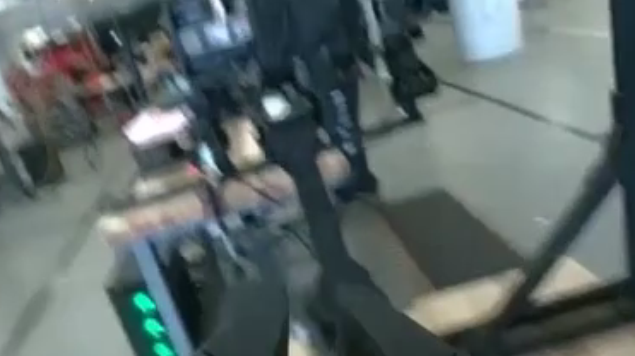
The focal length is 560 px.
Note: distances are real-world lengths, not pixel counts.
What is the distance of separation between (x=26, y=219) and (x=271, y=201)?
4047 millimetres

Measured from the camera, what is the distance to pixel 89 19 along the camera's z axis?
4872mm

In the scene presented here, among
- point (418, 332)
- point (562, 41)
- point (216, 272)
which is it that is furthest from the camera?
point (562, 41)

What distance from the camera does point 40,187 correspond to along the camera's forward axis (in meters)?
4.96

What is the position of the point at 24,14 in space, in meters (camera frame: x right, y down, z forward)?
(-2.520, -1.409, 4.639)

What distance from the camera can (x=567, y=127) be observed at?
371.8cm

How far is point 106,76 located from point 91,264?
82.14 inches

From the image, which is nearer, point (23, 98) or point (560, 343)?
point (560, 343)

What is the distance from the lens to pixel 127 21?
16.400 ft

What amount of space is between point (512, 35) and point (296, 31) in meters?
5.17

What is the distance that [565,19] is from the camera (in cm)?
561.9

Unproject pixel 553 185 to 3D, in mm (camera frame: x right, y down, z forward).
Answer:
(1249, 46, 3067)

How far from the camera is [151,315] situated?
6.861ft

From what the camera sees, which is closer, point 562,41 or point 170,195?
point 170,195

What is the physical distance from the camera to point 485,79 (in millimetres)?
5051

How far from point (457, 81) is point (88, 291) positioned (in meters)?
3.60

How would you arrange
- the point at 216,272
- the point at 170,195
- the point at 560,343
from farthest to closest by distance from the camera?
the point at 216,272 → the point at 170,195 → the point at 560,343

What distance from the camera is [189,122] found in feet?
6.16

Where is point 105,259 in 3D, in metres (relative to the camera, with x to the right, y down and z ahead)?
(-1.463, 0.558, 3.675)

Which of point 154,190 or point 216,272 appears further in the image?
point 216,272

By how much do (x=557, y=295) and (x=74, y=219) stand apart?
4558 millimetres

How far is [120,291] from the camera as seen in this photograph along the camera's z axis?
6.804 ft

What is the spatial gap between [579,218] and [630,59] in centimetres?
17.6
